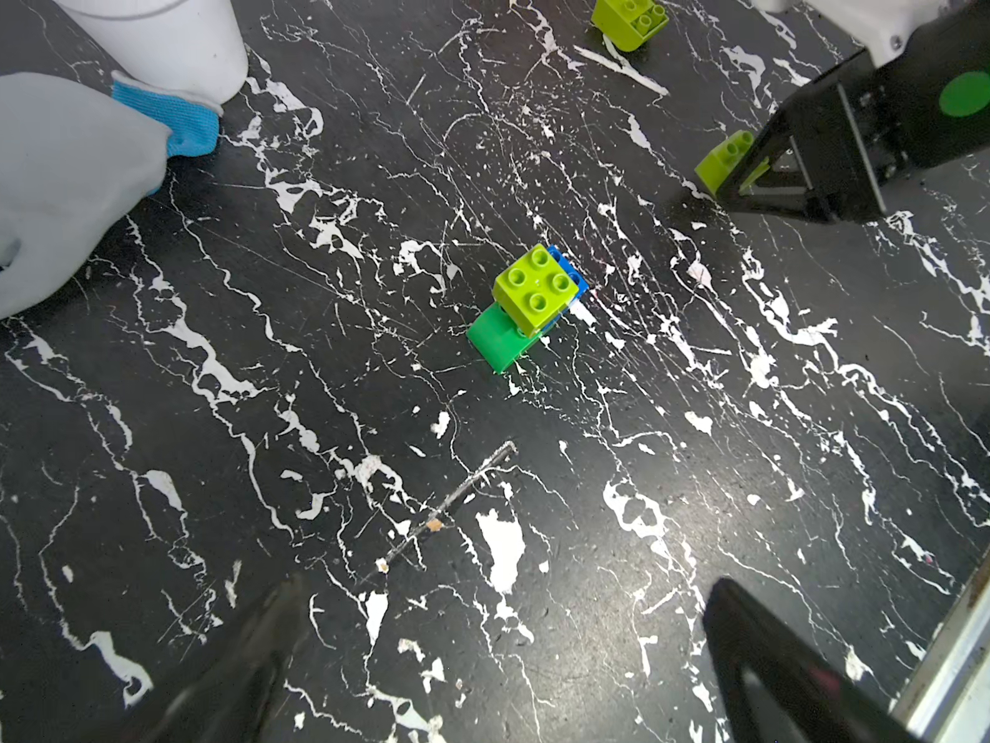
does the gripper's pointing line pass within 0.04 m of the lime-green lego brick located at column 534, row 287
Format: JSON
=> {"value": true}
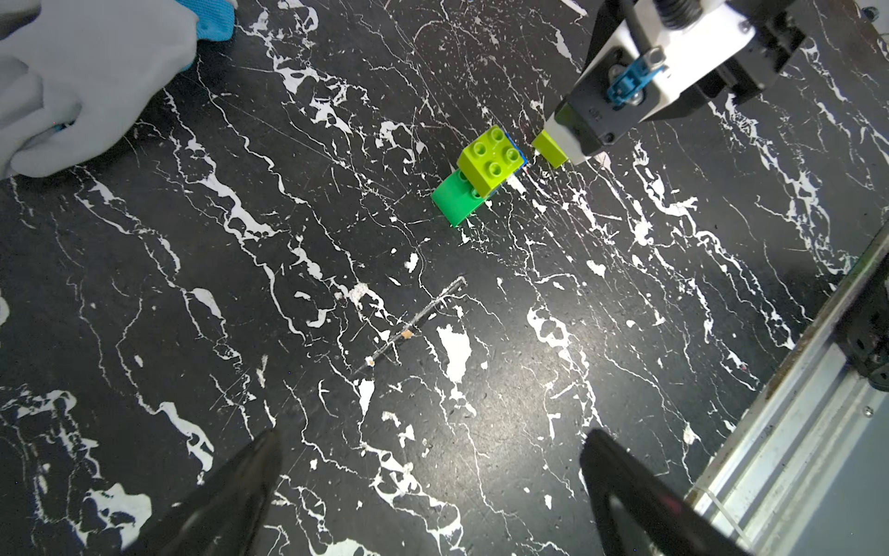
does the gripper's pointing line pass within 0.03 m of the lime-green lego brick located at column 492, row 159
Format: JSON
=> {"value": false}
